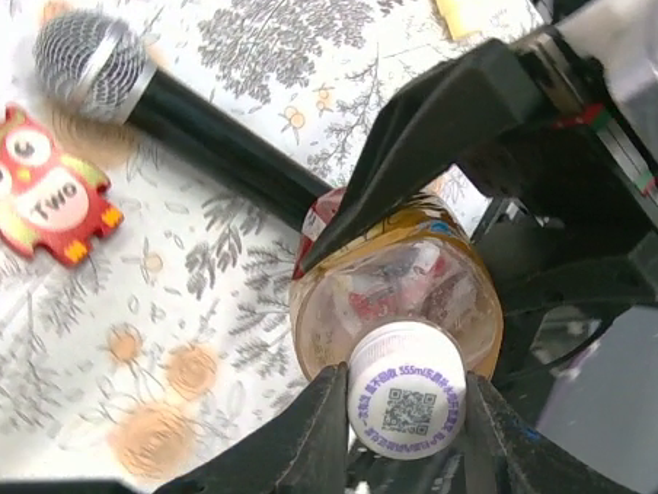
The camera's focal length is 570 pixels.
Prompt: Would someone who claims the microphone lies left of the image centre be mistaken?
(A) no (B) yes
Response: A

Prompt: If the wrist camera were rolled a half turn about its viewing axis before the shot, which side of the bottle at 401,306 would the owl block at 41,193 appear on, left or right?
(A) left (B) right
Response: B

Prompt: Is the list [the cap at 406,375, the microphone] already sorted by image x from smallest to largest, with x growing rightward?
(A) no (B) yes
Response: A

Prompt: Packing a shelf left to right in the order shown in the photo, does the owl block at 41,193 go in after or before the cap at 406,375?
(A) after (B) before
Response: B

